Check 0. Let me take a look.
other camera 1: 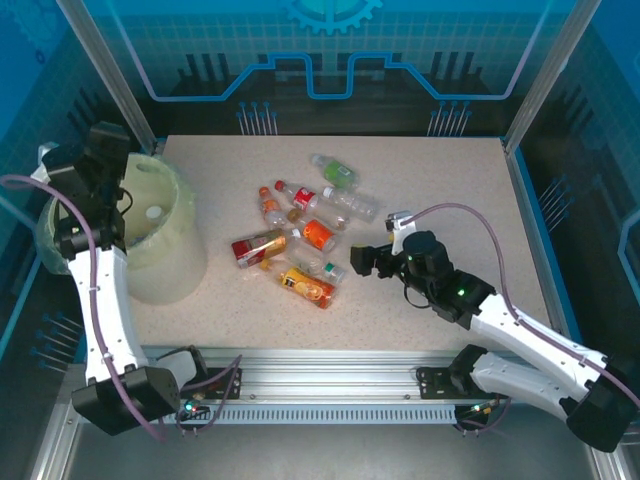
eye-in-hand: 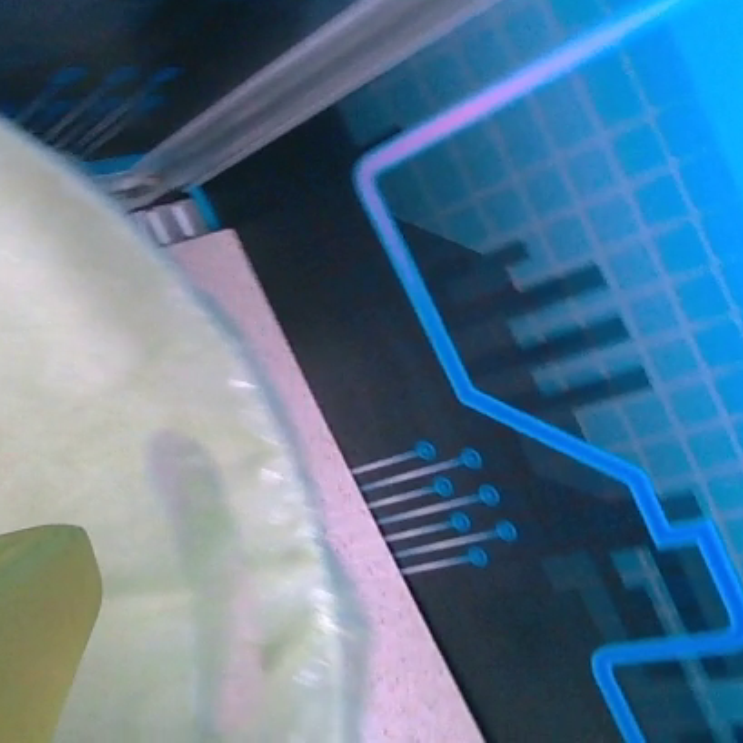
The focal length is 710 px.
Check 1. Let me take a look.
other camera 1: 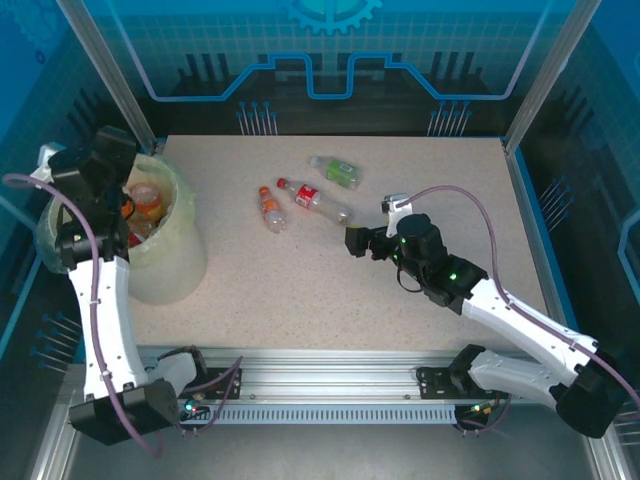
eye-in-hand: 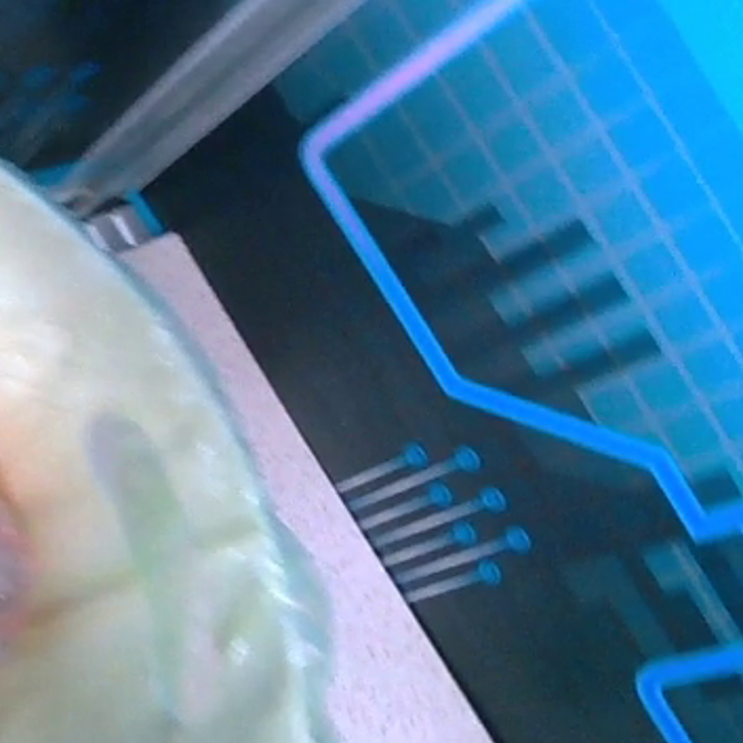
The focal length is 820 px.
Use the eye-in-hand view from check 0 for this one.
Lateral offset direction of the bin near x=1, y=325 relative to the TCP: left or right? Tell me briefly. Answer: Easy: left.
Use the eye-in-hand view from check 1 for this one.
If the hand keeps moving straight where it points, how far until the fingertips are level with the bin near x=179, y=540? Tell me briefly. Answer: The bin near x=179, y=540: 10.2 cm.
